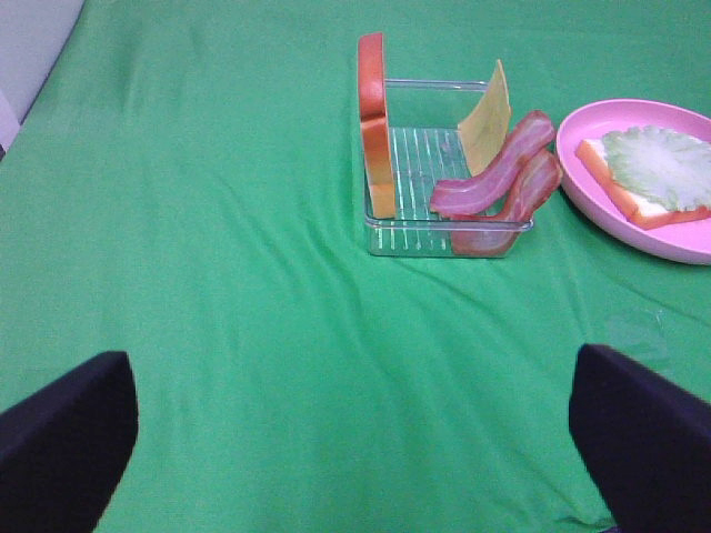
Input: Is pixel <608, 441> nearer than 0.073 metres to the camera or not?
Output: nope
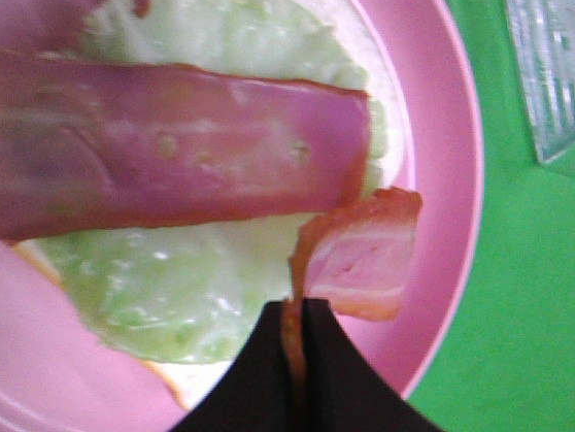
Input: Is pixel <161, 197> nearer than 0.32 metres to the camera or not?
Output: yep
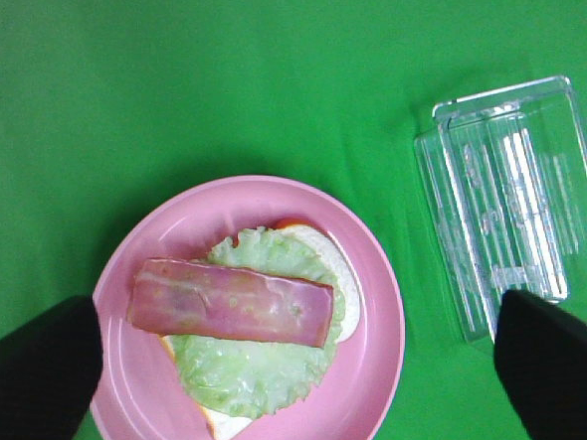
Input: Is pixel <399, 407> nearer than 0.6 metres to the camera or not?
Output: yep
